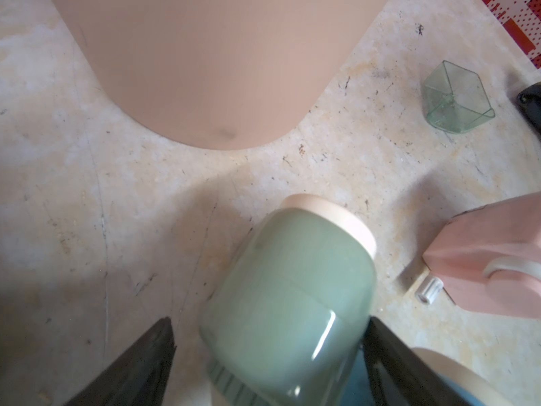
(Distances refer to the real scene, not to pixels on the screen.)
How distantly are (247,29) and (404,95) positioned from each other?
236 mm

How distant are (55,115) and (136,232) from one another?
9.3 centimetres

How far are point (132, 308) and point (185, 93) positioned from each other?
0.381 feet

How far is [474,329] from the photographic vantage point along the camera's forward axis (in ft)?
0.632

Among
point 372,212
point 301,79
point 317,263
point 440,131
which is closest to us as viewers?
point 317,263

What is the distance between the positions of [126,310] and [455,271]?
0.221 metres

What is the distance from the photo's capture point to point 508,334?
20.1 cm

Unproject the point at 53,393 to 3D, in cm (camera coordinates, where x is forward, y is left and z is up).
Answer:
(11.2, 10.8, -8.8)

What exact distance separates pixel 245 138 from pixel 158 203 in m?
0.073

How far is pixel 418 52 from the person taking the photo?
288mm

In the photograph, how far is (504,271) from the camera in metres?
0.140

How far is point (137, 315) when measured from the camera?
0.427 ft

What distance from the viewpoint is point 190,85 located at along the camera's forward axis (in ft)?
0.365

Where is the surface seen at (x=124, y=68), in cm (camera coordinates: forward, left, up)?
(11.1, 7.3, 6.3)

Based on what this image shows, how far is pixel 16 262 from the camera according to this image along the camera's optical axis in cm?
12.2

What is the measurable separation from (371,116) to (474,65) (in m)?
0.225

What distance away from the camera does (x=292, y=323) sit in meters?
0.072

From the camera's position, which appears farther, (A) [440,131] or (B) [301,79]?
(A) [440,131]

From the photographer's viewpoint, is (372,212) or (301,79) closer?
(301,79)

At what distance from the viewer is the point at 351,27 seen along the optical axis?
0.110 m

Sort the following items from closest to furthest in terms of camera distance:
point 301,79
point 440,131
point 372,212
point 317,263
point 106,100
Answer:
1. point 317,263
2. point 301,79
3. point 106,100
4. point 372,212
5. point 440,131

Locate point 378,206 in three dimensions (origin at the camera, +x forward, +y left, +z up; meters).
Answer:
(0.200, -0.094, -0.003)
